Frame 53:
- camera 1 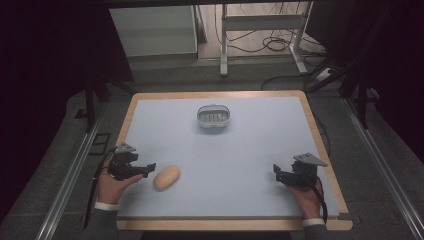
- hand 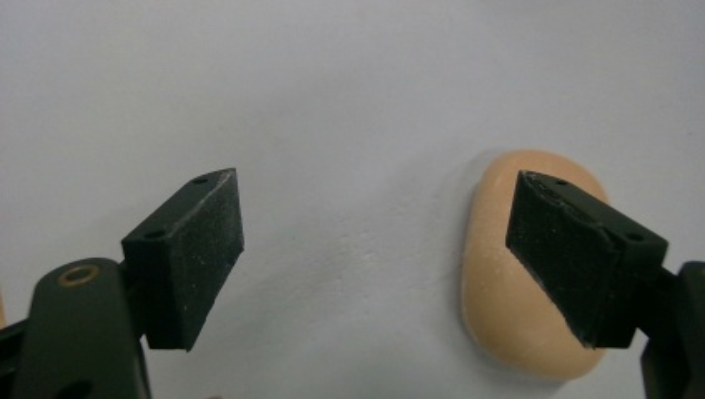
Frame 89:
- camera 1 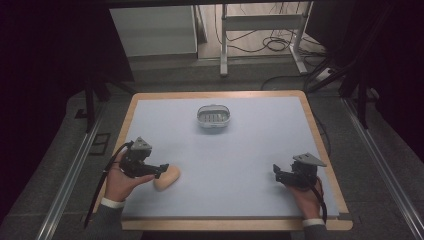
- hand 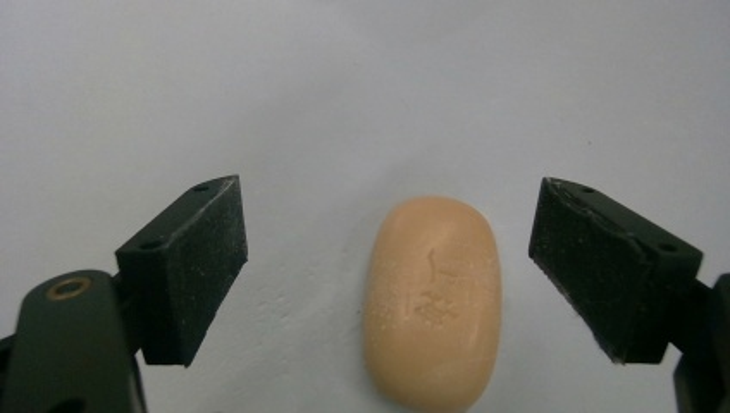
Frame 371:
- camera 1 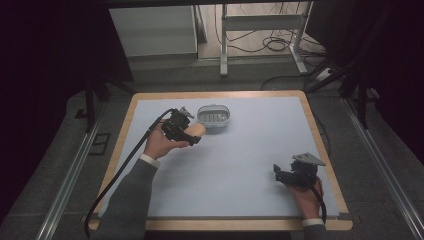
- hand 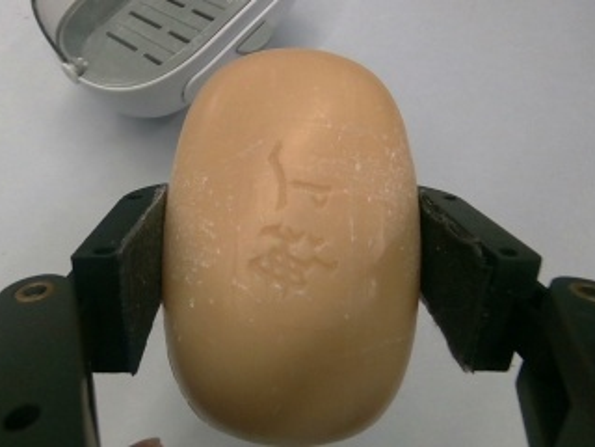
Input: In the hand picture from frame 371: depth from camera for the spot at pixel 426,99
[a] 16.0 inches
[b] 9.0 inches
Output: b
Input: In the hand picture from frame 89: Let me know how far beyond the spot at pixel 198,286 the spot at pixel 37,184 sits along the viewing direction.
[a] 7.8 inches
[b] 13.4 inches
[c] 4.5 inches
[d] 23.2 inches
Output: c
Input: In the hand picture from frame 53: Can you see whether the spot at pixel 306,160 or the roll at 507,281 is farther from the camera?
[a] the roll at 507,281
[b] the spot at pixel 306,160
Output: b
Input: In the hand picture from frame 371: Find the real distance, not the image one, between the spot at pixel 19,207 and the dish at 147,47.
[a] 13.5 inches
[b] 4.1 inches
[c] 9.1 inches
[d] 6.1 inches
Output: b
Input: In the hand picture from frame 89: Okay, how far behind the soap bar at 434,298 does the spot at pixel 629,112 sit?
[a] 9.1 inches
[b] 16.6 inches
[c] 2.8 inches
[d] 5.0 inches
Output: c
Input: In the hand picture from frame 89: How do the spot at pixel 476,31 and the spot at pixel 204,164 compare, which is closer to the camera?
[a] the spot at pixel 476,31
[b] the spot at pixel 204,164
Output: b
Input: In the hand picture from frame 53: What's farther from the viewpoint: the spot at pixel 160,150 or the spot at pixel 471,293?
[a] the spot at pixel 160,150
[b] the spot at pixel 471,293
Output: a
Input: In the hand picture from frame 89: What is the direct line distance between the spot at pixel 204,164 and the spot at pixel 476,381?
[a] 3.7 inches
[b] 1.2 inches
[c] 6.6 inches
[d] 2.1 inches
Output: c
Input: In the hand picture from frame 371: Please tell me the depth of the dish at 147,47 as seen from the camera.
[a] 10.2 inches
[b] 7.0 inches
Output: b
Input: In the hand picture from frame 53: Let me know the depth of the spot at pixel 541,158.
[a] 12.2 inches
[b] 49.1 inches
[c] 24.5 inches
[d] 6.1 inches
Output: d
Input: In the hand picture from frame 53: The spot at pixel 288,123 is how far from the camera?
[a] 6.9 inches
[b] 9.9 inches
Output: a
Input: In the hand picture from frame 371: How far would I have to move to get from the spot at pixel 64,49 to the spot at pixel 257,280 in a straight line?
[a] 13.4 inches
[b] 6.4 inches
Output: b
